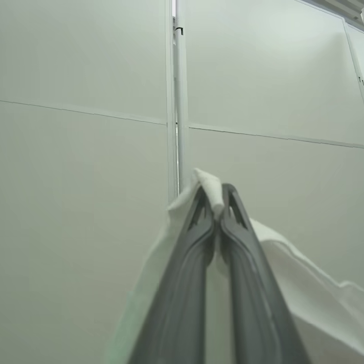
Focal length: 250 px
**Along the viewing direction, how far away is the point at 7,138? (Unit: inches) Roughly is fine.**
approximately 27 in

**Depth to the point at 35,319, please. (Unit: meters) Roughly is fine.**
approximately 0.62 m

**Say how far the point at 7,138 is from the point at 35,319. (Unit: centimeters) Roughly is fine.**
approximately 45 cm

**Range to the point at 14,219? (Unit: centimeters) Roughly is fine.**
approximately 66 cm

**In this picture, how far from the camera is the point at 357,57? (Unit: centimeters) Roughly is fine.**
approximately 125 cm

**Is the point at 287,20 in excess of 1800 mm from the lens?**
no

